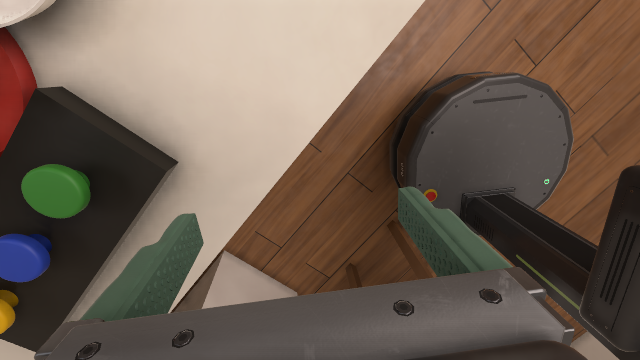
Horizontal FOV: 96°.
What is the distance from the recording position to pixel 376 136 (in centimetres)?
112.8

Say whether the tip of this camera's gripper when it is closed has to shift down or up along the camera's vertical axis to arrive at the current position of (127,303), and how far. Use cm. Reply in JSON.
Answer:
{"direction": "down", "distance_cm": 2.1}

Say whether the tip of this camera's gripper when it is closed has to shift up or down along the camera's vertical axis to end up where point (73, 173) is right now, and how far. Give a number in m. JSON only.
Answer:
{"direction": "up", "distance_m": 0.027}

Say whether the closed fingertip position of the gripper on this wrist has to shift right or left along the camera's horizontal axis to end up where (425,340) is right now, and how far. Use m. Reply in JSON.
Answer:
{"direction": "right", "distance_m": 0.032}

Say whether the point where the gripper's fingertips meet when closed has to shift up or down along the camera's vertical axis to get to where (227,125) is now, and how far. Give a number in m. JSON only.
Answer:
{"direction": "up", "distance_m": 0.085}

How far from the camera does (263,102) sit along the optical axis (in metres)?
0.339

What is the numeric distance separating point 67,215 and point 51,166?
0.169 ft

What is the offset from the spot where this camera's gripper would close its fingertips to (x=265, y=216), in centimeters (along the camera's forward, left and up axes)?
(105.1, 21.7, -13.3)

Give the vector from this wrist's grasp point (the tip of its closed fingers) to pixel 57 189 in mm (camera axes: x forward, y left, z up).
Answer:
(123, 247, 11)

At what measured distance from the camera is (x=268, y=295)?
1.219 metres

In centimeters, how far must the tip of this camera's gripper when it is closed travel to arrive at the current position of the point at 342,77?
22.5

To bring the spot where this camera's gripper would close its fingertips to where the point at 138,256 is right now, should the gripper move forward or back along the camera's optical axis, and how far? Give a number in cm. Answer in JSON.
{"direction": "back", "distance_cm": 4.2}

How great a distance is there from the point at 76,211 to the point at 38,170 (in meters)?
0.050

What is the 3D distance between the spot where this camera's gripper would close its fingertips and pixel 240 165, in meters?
0.223

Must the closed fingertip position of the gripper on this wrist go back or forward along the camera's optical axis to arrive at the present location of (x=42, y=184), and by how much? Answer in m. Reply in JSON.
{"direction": "forward", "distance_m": 0.120}

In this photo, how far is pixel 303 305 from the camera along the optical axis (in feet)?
0.231

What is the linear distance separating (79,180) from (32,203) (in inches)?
1.98

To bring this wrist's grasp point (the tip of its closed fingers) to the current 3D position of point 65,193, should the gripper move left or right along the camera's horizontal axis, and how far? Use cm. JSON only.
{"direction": "left", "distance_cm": 24.1}

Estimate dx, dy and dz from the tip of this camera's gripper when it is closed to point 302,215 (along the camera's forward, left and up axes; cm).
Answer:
(106.4, 6.3, -13.0)

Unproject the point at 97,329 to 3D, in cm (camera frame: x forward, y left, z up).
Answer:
(7.0, 5.4, -3.6)
